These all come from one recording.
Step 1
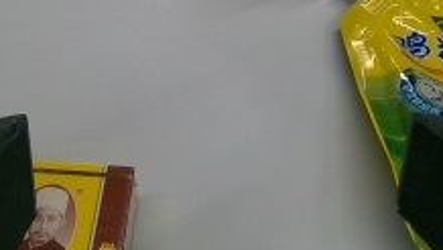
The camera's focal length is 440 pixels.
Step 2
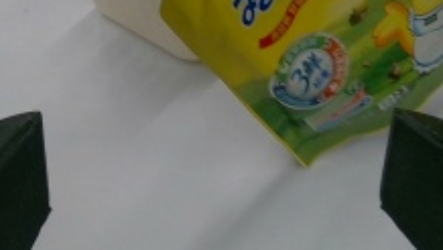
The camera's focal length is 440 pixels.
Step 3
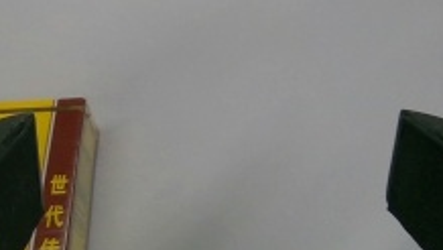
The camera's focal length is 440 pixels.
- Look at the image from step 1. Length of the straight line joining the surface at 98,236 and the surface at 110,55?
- 0.121 meters
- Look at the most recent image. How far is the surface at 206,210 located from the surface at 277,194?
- 0.027 meters
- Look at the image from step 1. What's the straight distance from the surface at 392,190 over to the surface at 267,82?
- 0.080 meters
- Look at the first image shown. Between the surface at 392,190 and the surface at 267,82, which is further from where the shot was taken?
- The surface at 267,82
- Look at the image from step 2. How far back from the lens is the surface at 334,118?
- 0.248 meters
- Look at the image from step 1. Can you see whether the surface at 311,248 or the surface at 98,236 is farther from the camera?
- The surface at 311,248
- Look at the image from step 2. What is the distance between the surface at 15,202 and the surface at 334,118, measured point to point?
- 0.198 meters
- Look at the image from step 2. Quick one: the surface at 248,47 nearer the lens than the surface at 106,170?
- Yes
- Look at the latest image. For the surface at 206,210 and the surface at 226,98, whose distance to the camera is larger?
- The surface at 226,98
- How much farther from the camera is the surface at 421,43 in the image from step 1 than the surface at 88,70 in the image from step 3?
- 0.058 meters
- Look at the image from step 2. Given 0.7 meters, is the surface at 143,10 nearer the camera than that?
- Yes
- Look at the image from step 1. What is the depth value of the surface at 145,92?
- 0.225 meters
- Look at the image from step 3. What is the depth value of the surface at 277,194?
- 0.167 meters
